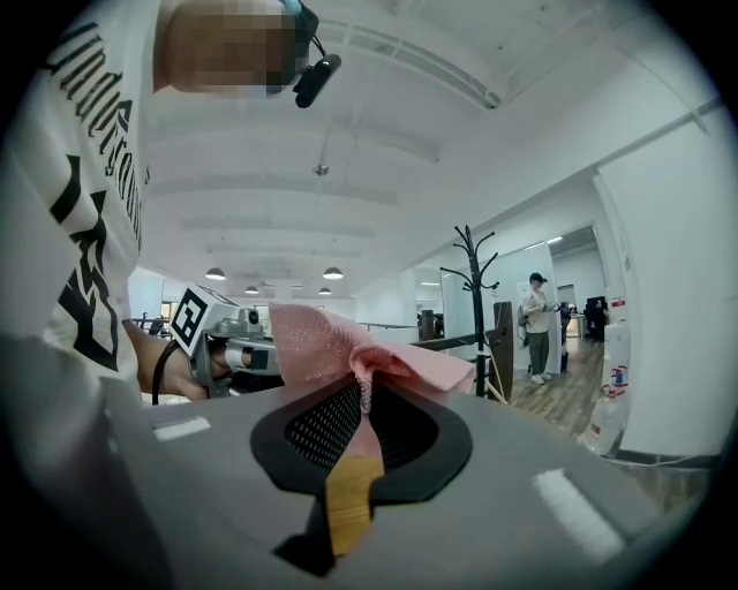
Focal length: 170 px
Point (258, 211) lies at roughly 3.3 m from the camera.
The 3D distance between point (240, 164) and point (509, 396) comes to 4.9 m.
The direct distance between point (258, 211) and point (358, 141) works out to 2.7 m.
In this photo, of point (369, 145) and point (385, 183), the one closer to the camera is point (369, 145).
